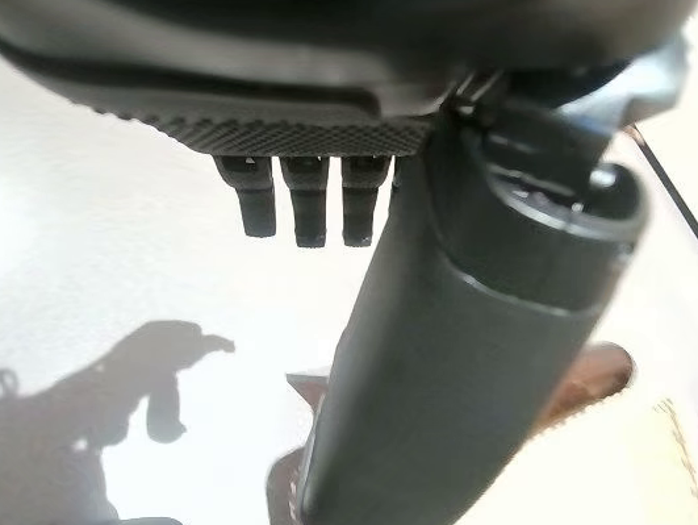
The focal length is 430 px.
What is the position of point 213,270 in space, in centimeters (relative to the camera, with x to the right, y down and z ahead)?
(-18.7, 1.1, 58.7)

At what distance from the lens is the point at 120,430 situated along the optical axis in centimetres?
50.6

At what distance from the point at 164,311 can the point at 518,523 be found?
1.481 feet

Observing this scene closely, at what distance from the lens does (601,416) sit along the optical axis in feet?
1.36

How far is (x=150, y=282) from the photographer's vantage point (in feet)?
1.83

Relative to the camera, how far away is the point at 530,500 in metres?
0.36

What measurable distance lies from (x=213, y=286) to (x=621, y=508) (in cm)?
51.4

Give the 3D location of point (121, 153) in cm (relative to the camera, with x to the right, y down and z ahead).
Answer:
(-31.8, -15.3, 59.2)

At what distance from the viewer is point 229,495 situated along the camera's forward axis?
0.52m

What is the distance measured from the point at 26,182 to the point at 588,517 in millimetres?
726

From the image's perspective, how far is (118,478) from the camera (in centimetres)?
49.2

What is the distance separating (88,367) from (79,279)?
11.0 cm

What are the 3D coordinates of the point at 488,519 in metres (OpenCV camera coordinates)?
(0.109, 0.200, 0.339)

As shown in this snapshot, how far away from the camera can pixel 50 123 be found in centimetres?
57.1

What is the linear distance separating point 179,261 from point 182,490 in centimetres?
27.8

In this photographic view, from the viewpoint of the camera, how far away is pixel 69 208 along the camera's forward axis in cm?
55.1

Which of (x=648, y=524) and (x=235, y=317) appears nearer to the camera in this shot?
(x=648, y=524)

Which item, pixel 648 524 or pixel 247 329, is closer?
pixel 648 524

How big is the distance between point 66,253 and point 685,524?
0.75m

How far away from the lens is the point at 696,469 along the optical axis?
41.7 cm
